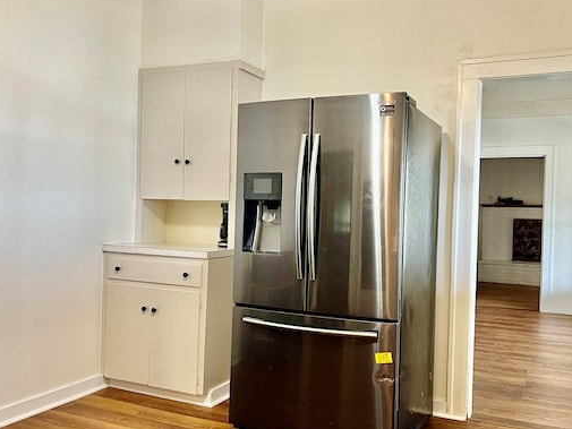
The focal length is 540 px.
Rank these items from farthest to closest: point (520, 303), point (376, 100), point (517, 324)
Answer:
1. point (520, 303)
2. point (517, 324)
3. point (376, 100)

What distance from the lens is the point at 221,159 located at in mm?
3467

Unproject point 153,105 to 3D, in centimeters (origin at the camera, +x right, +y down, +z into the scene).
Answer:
(-90, -74, 372)

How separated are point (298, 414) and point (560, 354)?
121 inches

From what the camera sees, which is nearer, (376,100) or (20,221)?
(376,100)

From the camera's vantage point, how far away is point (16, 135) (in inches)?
116

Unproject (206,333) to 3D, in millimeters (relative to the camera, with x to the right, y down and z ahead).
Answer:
(-466, 700, 3175)

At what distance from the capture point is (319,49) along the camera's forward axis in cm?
348

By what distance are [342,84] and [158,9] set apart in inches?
55.7

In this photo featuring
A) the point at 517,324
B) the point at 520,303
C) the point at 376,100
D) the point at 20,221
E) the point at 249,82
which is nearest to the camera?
the point at 376,100

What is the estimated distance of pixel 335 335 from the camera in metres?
2.51

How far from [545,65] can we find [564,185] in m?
4.36

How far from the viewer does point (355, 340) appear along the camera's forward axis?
2486 mm

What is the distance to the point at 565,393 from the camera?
3562 mm

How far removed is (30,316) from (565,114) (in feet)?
20.7

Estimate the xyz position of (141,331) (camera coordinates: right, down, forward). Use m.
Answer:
(-0.90, 0.73, 3.37)

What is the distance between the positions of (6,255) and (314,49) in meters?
2.19

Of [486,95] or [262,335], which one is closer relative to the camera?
[262,335]

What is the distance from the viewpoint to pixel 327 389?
254 cm

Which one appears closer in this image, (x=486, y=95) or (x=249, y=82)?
(x=249, y=82)

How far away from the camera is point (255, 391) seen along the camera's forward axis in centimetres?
273

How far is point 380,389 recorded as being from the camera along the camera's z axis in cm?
245

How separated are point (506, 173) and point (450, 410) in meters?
7.62
